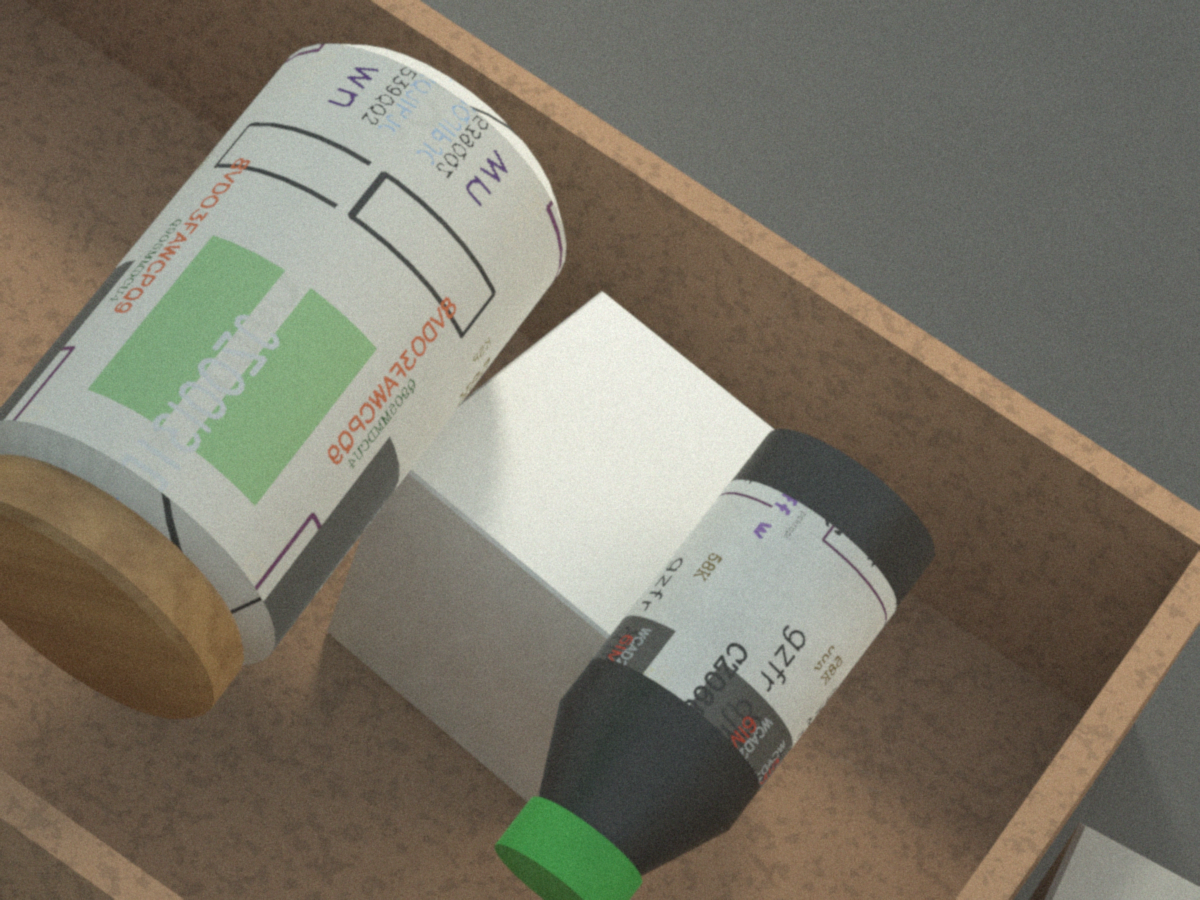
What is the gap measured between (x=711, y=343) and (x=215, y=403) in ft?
0.64

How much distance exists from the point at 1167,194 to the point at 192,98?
0.28 meters

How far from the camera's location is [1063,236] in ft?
3.53

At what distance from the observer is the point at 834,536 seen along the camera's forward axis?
827 mm

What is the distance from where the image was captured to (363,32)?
960 millimetres

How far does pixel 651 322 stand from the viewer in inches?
38.07

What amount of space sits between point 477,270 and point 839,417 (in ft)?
0.49

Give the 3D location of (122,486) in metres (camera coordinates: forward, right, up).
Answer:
(0.789, -0.098, -0.007)

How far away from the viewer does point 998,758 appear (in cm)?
95.0

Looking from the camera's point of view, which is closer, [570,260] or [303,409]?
[303,409]

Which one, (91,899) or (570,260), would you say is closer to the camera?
(91,899)

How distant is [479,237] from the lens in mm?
833

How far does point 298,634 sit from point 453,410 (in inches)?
3.67

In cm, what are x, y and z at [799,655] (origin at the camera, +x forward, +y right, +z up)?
(82.3, 4.3, -4.4)

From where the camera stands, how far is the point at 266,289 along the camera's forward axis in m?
0.81

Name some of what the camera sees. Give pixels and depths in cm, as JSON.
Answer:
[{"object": "box", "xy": [538, 530], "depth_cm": 86.5}, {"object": "bottle", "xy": [717, 669], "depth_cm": 81.6}]

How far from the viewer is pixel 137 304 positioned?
0.81 meters

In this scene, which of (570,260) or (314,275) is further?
(570,260)
